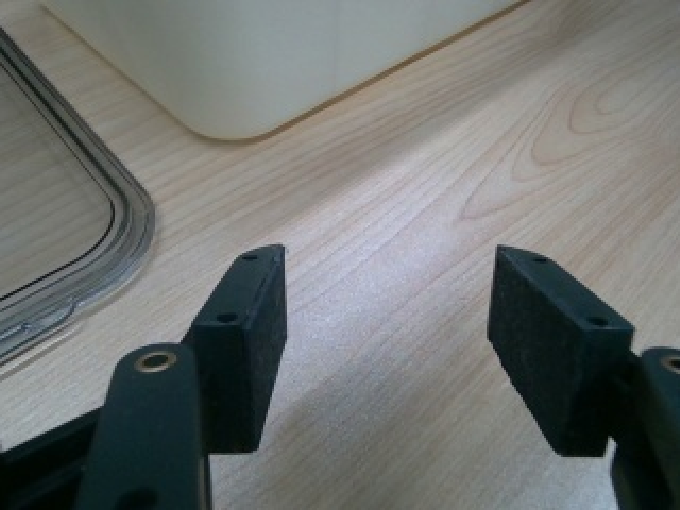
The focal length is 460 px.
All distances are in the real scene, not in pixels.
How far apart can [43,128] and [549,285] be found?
0.192 meters

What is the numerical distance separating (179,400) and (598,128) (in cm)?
20.3

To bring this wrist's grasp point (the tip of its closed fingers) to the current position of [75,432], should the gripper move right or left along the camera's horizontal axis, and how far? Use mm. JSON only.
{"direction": "left", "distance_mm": 46}

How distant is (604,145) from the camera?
0.188 meters

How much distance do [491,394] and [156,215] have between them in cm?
11.9

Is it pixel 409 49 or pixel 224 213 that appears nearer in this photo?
pixel 224 213

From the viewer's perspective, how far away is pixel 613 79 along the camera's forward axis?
21.9cm

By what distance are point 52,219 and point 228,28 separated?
85 millimetres

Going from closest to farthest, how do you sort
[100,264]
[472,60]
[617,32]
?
[100,264] < [472,60] < [617,32]

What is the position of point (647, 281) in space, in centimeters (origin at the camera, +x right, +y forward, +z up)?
(9.8, 14.5, -0.8)

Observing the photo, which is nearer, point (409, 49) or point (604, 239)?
point (604, 239)

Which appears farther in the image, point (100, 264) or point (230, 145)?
point (230, 145)

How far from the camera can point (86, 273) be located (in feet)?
0.448

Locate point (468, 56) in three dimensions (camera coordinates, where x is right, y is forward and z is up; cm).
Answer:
(6.4, 22.8, 9.9)

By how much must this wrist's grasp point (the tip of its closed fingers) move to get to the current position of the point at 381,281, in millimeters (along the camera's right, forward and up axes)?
(2, 29, -1)

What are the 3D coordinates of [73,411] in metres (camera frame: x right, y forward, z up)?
(-0.067, 0.115, -0.039)

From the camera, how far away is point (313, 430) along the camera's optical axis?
114mm

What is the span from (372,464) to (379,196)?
0.297 feet

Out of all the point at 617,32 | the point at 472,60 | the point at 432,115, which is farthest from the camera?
the point at 617,32

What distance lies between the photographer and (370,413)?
4.62 inches

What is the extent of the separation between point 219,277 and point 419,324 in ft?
0.203

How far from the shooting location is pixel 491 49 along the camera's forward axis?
23.2cm

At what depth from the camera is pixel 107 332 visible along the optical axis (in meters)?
0.129

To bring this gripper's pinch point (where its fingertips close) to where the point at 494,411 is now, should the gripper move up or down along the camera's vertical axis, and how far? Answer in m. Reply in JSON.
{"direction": "down", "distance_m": 0.033}

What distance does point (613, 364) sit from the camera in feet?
0.219

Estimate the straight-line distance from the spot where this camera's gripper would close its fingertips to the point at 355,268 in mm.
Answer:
33

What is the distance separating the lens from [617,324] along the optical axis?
0.219 feet
